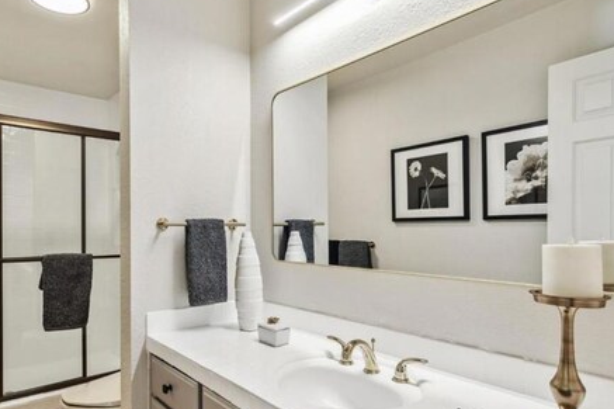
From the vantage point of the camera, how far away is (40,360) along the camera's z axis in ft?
8.12

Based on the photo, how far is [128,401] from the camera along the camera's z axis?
150 centimetres

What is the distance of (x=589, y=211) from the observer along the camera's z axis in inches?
41.5

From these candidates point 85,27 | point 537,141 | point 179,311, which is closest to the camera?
point 537,141

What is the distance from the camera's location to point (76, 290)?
233 cm

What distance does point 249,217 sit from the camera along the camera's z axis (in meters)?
2.00

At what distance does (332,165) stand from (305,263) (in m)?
0.45

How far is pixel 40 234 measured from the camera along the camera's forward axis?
101 inches

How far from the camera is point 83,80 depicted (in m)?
2.87

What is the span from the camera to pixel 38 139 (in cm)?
261

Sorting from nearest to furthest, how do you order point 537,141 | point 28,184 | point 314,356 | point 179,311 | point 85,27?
point 537,141 → point 314,356 → point 179,311 → point 85,27 → point 28,184

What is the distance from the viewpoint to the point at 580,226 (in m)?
1.07

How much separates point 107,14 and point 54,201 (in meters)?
1.42

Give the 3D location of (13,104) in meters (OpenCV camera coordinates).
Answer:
(-2.31, -0.79, 2.80)

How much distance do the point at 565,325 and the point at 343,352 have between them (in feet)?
2.12

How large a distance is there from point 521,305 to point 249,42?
1701 mm

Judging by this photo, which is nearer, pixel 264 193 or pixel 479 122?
pixel 479 122

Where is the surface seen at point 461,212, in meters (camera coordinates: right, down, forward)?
(0.46, 0.03, 1.28)

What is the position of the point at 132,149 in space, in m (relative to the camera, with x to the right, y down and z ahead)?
(-0.74, -0.23, 1.57)

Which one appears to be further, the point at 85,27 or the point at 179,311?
the point at 85,27

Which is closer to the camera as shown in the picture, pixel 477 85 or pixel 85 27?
pixel 477 85

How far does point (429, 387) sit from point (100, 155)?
279 centimetres

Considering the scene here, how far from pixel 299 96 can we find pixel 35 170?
6.96 ft
